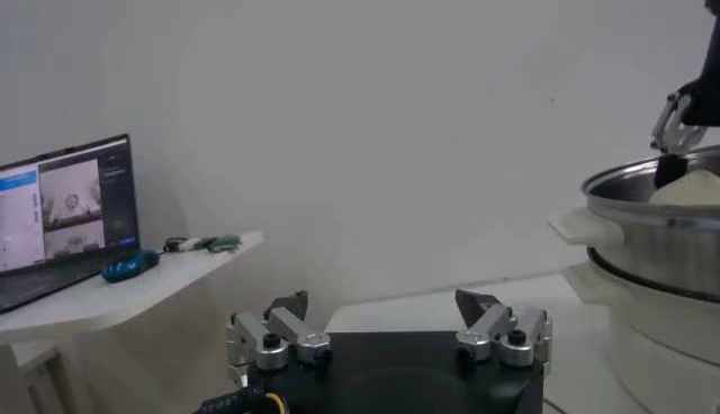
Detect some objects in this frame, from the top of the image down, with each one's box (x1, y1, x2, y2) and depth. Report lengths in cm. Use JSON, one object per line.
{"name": "laptop", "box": [0, 135, 140, 313], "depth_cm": 74.3}
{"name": "stainless steel steamer pot", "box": [550, 146, 720, 303], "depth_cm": 28.2}
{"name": "green small object", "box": [207, 235, 242, 253], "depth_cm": 59.1}
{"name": "blue computer mouse", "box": [101, 250, 160, 282], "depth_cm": 50.7}
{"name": "white electric cooker", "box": [565, 262, 720, 414], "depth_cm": 31.3}

